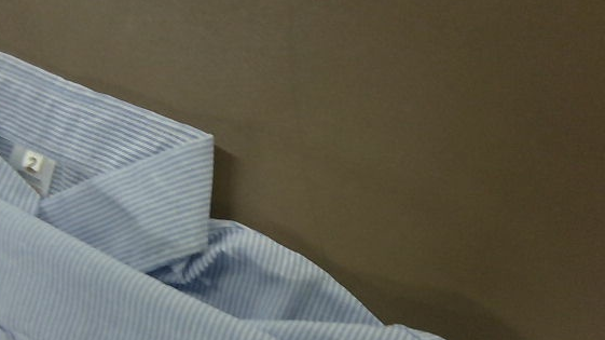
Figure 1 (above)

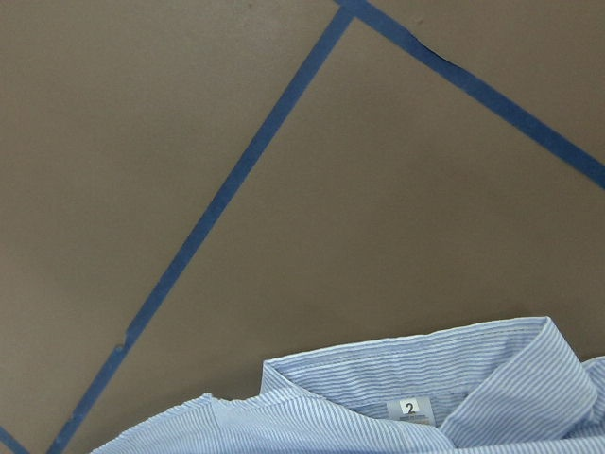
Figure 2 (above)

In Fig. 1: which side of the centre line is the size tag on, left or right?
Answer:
left
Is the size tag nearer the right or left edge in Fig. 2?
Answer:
right
